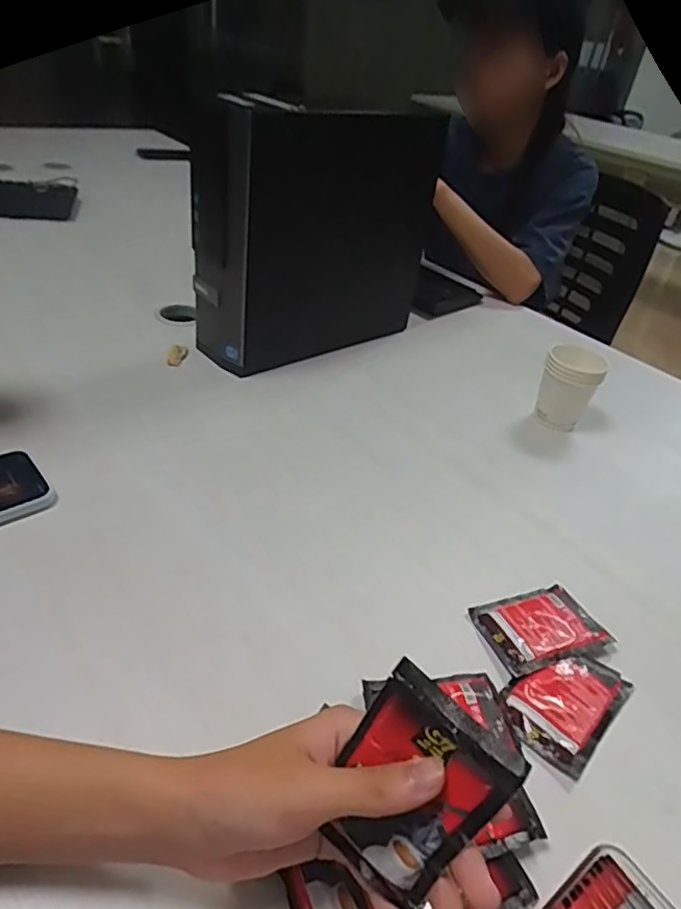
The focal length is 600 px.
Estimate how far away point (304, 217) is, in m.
0.68
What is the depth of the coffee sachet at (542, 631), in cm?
47.4
